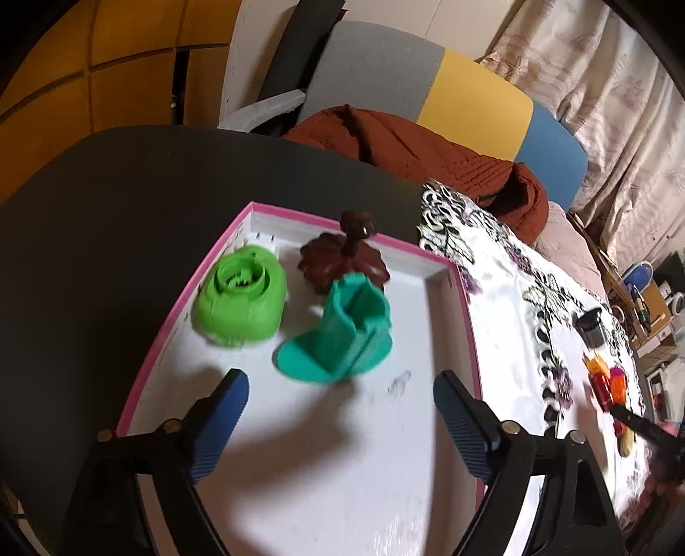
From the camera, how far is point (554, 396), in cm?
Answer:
19.7 cm.
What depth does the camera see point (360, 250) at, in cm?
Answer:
18.4 cm.
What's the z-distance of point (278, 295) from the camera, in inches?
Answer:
5.9 in.
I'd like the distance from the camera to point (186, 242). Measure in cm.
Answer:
19.2 cm.
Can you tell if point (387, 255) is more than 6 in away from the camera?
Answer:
Yes.
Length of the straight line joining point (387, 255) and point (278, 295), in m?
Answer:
0.107 m.
